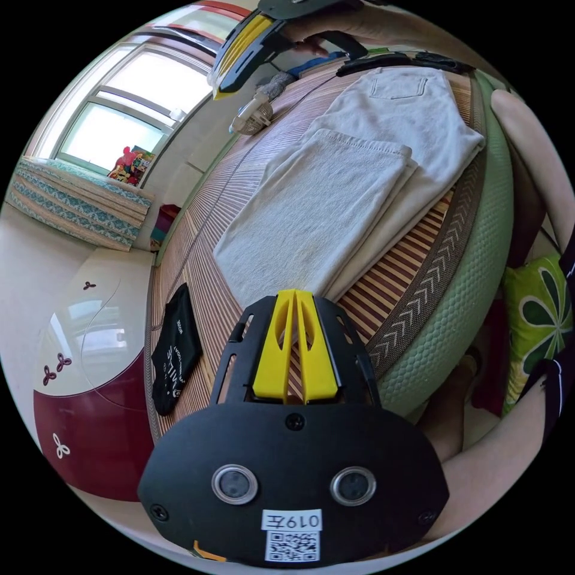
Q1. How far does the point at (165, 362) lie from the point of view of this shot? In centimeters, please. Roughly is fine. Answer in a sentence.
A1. In this image, the depth of the point at (165, 362) is roughly 65 cm.

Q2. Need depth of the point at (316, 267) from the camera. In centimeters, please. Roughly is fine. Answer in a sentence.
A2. The scene depth at the point at (316, 267) is 23 cm.

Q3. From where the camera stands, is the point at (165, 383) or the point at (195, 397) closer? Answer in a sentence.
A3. Of the point at (165, 383) and the point at (195, 397), nearest the camera position is the point at (195, 397).

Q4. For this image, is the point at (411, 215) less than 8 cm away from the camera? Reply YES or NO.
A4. NO

